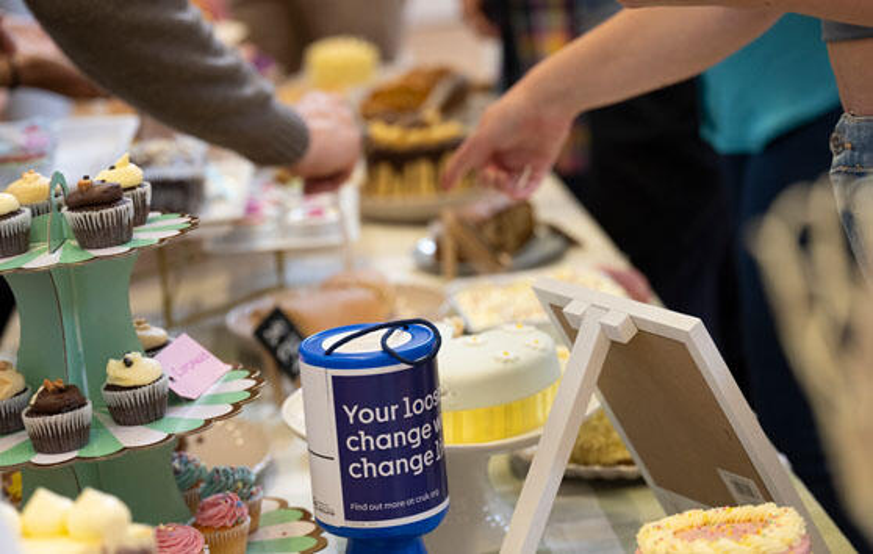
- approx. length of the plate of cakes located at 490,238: 0.9 feet.
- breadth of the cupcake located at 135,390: 0.2 feet.
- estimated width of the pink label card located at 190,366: 0.2 feet.
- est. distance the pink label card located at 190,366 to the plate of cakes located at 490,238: 3.8 feet.
